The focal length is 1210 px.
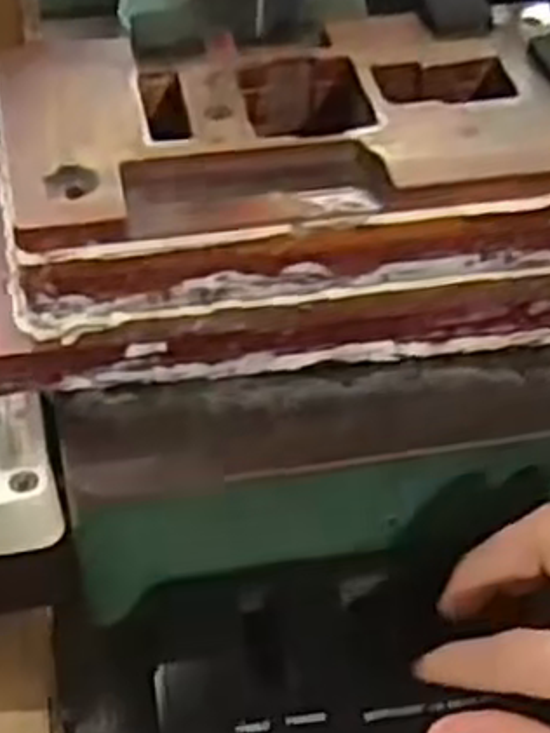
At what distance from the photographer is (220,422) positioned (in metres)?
0.344

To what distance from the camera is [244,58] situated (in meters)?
0.378

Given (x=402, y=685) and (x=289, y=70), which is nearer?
(x=402, y=685)

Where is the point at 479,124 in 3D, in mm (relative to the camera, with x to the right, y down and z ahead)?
(59, -69, 357)

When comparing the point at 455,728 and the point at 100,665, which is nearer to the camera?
the point at 455,728

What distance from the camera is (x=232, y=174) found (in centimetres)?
34.7

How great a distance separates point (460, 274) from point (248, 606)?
0.116 m

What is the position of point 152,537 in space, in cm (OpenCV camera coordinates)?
(-3.5, 4.8, 33.6)

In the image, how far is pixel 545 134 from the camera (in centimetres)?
35.4

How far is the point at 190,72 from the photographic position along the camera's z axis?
370mm

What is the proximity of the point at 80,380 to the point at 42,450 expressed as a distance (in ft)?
0.076

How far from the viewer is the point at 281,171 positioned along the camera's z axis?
350mm

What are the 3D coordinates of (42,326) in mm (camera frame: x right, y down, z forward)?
(-65, -11, 340)

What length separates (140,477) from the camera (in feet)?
1.083

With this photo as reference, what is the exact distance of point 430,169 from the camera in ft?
1.125

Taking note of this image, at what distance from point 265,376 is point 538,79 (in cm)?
12.0

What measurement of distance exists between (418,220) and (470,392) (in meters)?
0.052

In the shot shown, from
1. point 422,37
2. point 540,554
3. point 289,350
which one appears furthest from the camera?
point 422,37

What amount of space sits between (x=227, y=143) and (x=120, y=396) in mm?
78

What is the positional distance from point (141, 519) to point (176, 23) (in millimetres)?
153

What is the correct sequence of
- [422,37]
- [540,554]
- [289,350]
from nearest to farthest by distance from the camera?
[540,554] → [289,350] → [422,37]

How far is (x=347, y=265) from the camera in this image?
0.351m

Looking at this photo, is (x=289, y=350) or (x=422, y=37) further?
(x=422, y=37)
